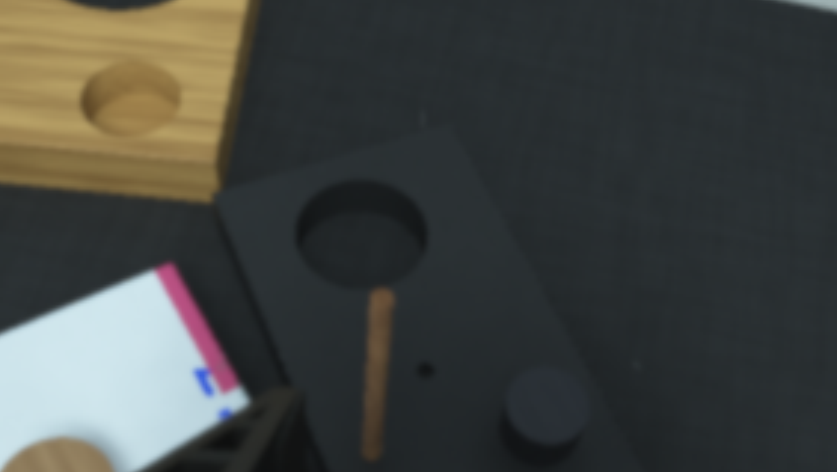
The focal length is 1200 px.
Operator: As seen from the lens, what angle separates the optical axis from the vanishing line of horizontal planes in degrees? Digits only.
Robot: 56
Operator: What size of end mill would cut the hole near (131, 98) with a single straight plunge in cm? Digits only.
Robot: 2.6
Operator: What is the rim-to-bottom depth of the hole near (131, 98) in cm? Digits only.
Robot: 1.4
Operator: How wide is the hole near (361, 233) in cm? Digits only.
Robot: 3.4
